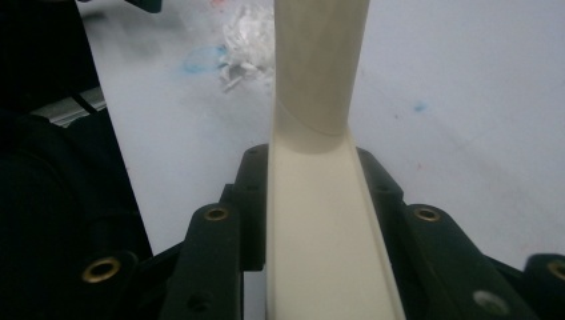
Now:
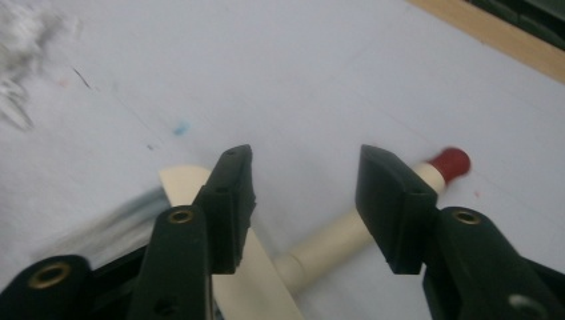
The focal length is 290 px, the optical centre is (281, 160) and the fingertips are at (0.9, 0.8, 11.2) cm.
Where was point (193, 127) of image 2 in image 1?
[431, 107]
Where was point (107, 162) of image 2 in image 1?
[363, 122]
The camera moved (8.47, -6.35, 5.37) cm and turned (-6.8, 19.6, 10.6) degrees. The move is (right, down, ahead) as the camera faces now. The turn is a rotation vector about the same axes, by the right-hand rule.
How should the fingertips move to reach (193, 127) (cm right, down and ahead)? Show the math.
Same point in image 1: (431, 107)
Lens distortion: small
With the camera's turn undone = (431, 107) rotated by (6.8, -19.6, -10.6) degrees = (310, 61)
Shift in x = 310 − 193 = 117 px
Pixels from centre = 310 − 281 = 29 px
Depth = (focal length × move right − pixels from centre × move ahead) ÷ shift = (290 × 8.47 − 29 × 5.37) ÷ 117 = (2456.3 − 155.73) ÷ 117 = 2300.57 ÷ 117 = 19.7 cm
Right of the camera = (x − centre x) × depth ÷ focal length = (193 − 281) × 19.7 ÷ 290 = -6.0 cm
Down from the camera = (y − centre y) × depth ÷ focal length = (127 − 160) × 19.7 ÷ 290 = -2.2 cm
From the fingertips = (right, down, depth) − fingertips = (-6.0, -2.2, 19.7) − (0.9, 0.8, 11.2) = (-6.9, -3.0, 8.5) cm
Is that point where the fingertips would close? no
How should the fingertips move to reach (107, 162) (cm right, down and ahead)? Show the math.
Same point in image 1: (363, 122)
Lens distortion: small
With the camera's turn undone = (363, 122) rotated by (6.8, -19.6, -10.6) degrees = (251, 83)
Shift in x = 251 − 107 = 144 px
Pixels from centre = 251 − 281 = -30 px
Depth = (focal length × move right − pixels from centre × move ahead) ÷ shift = (290 × 8.47 − (-30) × 5.37) ÷ 144 = (2456.3 − (-161.1)) ÷ 144 = 2617.4 ÷ 144 = 18.2 cm
Right of the camera = (x − centre x) × depth ÷ focal length = (107 − 281) × 18.2 ÷ 290 = -10.9 cm
Down from the camera = (y − centre y) × depth ÷ focal length = (162 − 160) × 18.2 ÷ 290 = 0.1 cm
From the fingertips = (right, down, depth) − fingertips = (-10.9, 0.1, 18.2) − (0.9, 0.8, 11.2) = (-11.8, -0.7, 7.0) cm
Is that point where the fingertips would close? no
